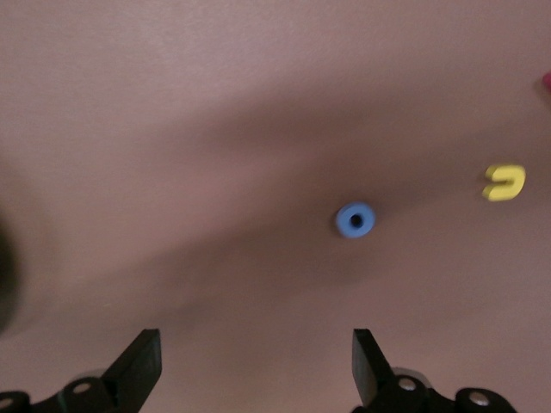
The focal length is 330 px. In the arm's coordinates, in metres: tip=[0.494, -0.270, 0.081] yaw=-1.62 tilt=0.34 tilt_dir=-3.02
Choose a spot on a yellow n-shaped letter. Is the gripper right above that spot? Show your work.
Yellow n-shaped letter: at (510, 176)
Going straight down, the gripper lands at: (256, 248)
Offset right in the picture ~ 0.177 m
Offset up in the picture ~ 0.050 m
Picture right, in the arm's axes = (cos(yaw), sin(yaw)) = (cos(-1.62), sin(-1.62)) = (-0.049, -0.999)
Picture up, in the arm's axes = (-sin(yaw), cos(yaw)) = (0.999, -0.049)
Move = offset right * picture right + offset up * picture up = 0.177 * (-0.049, -0.999) + 0.050 * (0.999, -0.049) = (0.041, -0.179) m
Target = tip + move = (0.494, -0.270) + (0.041, -0.179) = (0.535, -0.449) m
Distance to move = sqrt(0.041**2 + (-0.179)**2) = 0.184 m
Lined up (within 0.02 m)? 0.184 >= 0.02, so no
